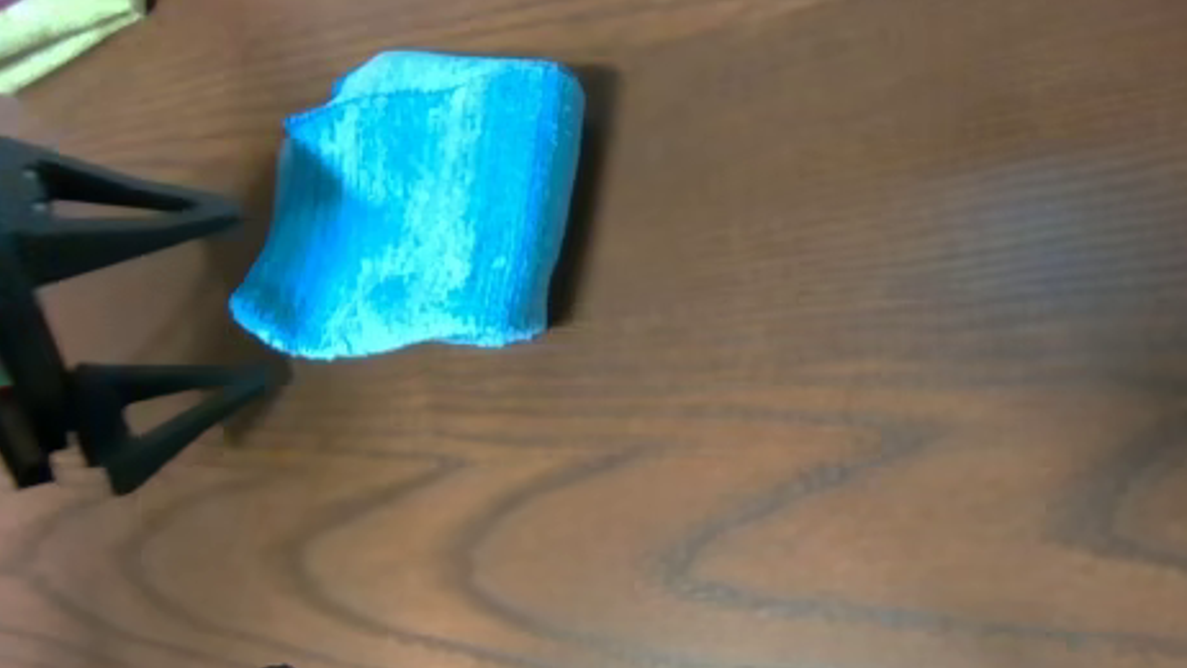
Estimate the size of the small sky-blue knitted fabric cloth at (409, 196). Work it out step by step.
Real size ≈ 12.7 cm
Edges: (384, 349), (433, 55)
Size in the image = √((433 - 384)² + (349 - 55)²) = 298 px
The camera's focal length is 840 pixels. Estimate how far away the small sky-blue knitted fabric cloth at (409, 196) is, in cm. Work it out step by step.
Depth = focal length × real size / size in the image = 840 × 12.7 / 298 = 35.8 cm
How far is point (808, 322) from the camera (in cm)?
30.3
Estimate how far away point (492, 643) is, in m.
0.324
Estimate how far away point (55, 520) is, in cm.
45.0
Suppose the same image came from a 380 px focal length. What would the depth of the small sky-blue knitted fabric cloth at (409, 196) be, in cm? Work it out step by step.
Depth = focal length × real size / size in the image = 380 × 12.7 / 298 = 16.2 cm
